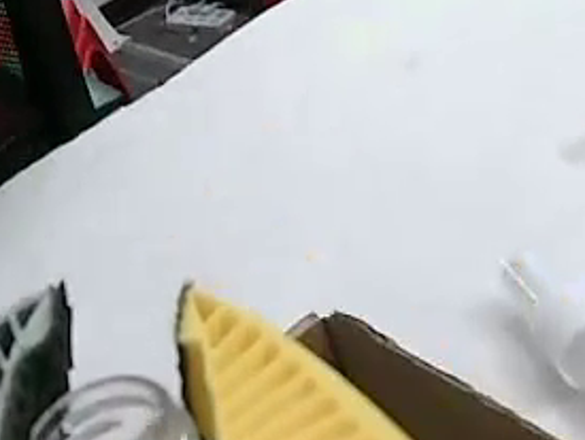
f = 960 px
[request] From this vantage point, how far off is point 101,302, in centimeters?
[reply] 36.8 cm
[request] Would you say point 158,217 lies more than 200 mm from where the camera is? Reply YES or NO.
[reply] YES
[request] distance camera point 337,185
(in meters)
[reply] 0.382 m
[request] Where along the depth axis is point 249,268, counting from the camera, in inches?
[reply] 14.1 in
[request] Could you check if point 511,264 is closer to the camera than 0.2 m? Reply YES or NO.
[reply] NO
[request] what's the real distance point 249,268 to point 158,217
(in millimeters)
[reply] 61 mm
